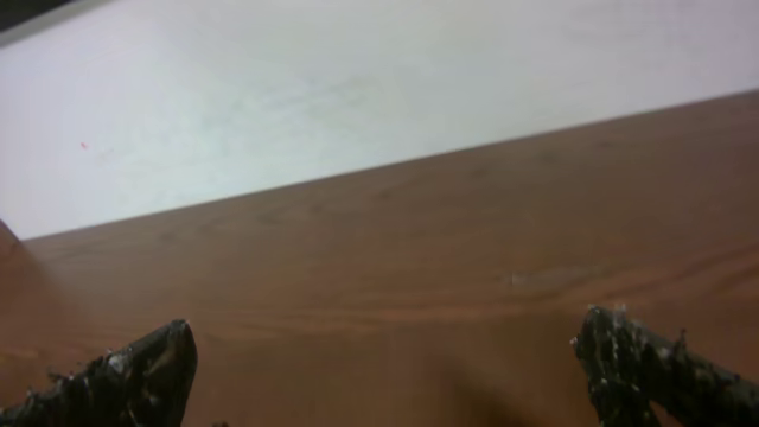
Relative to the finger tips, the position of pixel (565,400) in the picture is lower.
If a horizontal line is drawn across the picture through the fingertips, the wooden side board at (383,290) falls above it.
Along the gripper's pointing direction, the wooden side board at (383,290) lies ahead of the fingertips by 9.4 in.
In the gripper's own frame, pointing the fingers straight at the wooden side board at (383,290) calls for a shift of 0.2 in right and 6.1 in down.
